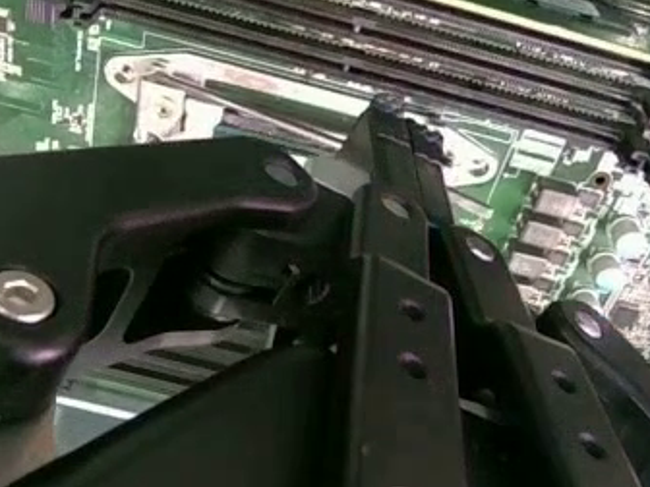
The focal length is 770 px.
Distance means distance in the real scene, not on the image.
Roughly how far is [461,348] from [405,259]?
0.047 feet

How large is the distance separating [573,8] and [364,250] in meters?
0.084

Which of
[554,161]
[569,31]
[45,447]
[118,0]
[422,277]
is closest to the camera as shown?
[45,447]

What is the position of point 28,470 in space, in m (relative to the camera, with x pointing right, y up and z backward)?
(-0.027, -0.021, -0.071)

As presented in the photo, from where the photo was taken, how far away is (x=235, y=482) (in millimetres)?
69

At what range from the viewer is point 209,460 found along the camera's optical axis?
7.0 cm

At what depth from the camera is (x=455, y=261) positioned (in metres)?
0.117

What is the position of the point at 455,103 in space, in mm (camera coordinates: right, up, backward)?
(32, 34, -184)

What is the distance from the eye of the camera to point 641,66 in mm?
174

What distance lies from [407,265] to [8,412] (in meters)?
0.052

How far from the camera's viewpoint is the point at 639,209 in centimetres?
20.4

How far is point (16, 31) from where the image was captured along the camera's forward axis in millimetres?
189

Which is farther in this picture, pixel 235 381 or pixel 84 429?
pixel 84 429

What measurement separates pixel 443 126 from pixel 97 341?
0.396 ft

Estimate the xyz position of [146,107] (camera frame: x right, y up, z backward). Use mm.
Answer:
(-45, 35, -193)

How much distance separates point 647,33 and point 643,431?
0.296 ft

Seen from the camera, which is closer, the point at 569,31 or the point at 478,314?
the point at 478,314

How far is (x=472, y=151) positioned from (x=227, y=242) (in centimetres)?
10.8

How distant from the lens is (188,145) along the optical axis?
0.348 feet

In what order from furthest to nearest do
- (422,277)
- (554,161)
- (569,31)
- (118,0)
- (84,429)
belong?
(84,429)
(554,161)
(118,0)
(569,31)
(422,277)

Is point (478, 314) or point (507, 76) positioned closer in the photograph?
point (478, 314)

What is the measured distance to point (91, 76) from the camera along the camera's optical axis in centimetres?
19.4

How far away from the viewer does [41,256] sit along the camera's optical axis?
0.253ft
